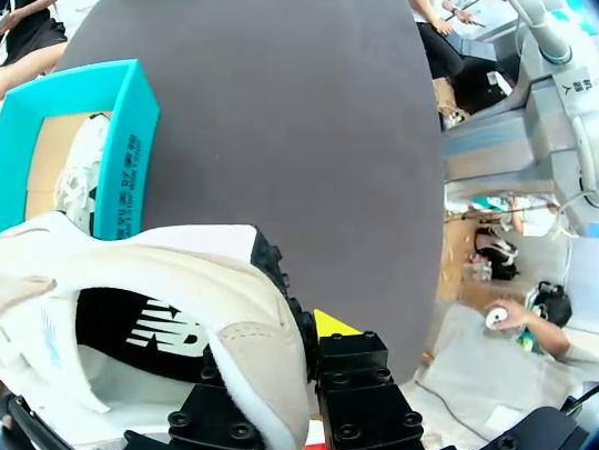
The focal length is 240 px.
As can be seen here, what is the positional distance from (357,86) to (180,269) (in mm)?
497

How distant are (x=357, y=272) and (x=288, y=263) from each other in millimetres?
138

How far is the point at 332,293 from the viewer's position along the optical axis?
1.350ft

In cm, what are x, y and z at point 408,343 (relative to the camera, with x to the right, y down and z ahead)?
(27.5, 29.9, 49.1)

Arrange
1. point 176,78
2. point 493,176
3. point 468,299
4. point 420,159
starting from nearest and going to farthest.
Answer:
point 176,78
point 420,159
point 493,176
point 468,299

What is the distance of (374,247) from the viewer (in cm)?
44.0

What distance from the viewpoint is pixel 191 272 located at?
0.251ft

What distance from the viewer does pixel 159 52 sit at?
290 mm

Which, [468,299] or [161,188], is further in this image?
[468,299]

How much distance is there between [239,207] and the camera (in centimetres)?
35.5

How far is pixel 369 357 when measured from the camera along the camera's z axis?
0.243 ft

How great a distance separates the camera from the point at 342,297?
1.375ft

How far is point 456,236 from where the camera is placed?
1.622 m

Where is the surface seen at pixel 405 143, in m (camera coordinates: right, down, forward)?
(0.239, -0.181, 0.468)

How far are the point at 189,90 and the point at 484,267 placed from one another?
219.1 centimetres

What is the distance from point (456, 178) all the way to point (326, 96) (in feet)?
2.348

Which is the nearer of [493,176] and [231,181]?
[231,181]
